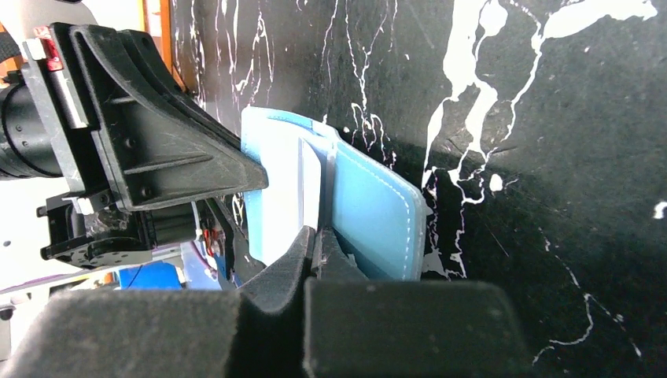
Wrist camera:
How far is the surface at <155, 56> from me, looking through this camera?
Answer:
8.4 in
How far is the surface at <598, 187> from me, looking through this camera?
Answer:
2.9 in
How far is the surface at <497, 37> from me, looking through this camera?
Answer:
3.5 in
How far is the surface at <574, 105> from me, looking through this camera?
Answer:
3.0 in
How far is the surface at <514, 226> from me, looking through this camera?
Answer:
3.6 in
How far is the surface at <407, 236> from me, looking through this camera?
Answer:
4.4 in
